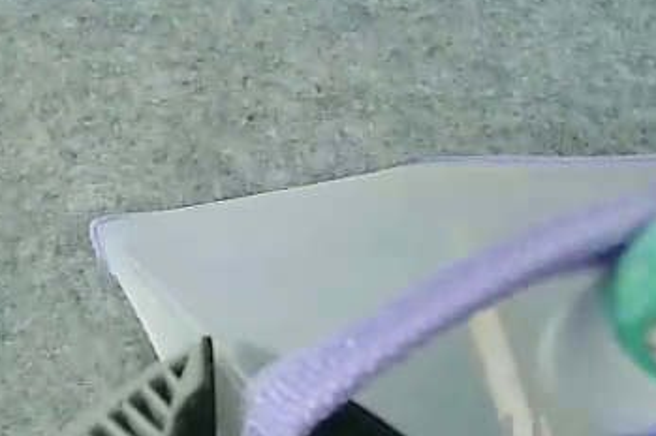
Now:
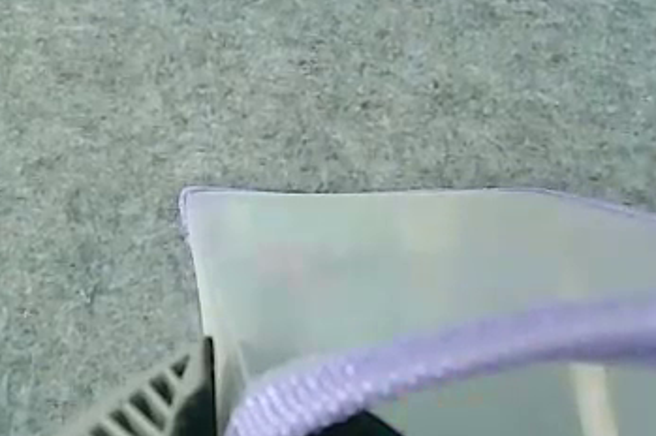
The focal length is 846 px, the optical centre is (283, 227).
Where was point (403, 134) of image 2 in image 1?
[291, 141]
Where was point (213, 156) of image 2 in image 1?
[106, 187]
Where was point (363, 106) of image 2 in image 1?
[250, 118]
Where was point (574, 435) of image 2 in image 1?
[481, 413]
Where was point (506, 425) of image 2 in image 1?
[415, 413]
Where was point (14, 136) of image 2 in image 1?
out of view
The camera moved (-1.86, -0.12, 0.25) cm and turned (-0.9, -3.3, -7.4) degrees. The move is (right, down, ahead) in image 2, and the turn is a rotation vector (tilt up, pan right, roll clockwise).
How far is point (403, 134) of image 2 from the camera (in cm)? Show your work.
In image 1: (291, 141)
Lens distortion: small
Corrected for the turn = (291, 141) rotated by (0.9, 3.3, 7.4) degrees = (352, 132)
Parallax in x = 352 - 403 = -51 px
Pixels from centre = 352 - 283 = 69 px
Depth = (focal length · move right - pixels from centre · move ahead) / parallax = (846 · (-1.86) - 69 · 0.25) / (-51) = (-1573.56 - 17.25) / (-51) = -1590.81 / (-51) = 31.2 cm
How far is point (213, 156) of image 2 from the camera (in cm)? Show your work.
In image 1: (106, 187)
Lens distortion: small
Corrected for the turn = (106, 187) rotated by (0.9, 3.3, 7.4) degrees = (163, 155)
Parallax in x = 163 - 213 = -50 px
Pixels from centre = 163 - 283 = -120 px
Depth = (focal length · move right - pixels from centre · move ahead) / parallax = (846 · (-1.86) - (-120) · 0.25) / (-50) = (-1573.56 - (-30)) / (-50) = -1543.56 / (-50) = 30.9 cm
